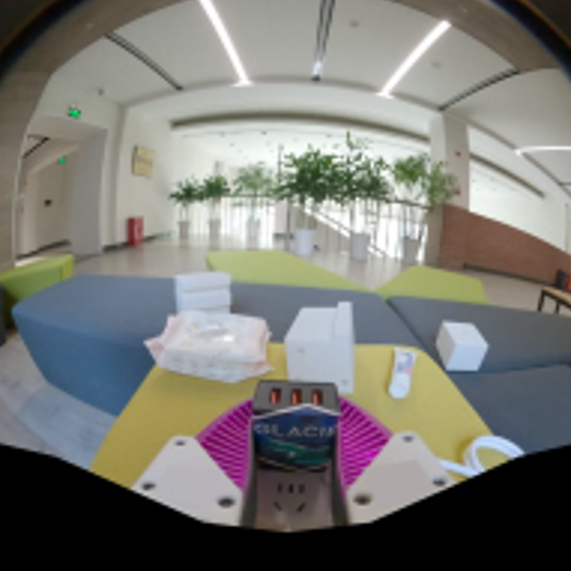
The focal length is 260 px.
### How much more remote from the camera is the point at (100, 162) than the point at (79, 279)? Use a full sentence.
The point at (100, 162) is farther from the camera than the point at (79, 279) by 2.62 m.

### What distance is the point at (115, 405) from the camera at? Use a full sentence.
The point at (115, 405) is at a depth of 0.58 m.

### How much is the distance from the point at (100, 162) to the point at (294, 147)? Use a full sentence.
The segment joining the point at (100, 162) and the point at (294, 147) has a length of 5.08 m.

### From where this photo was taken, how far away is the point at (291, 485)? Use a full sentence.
The distance from the camera to the point at (291, 485) is 0.12 m.

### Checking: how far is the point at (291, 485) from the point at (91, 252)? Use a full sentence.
The Euclidean distance from the point at (291, 485) to the point at (91, 252) measures 5.30 m.

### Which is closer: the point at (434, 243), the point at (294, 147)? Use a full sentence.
Comparing how far the point at (434, 243) and the point at (294, 147) are from the camera, the nearer is the point at (434, 243).

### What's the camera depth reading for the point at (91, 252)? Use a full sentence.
The estimated depth of the point at (91, 252) from the camera is 3.87 m.

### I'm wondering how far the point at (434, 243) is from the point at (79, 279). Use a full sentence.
Going straight from the point at (79, 279) to the point at (434, 243) covers 4.93 m.

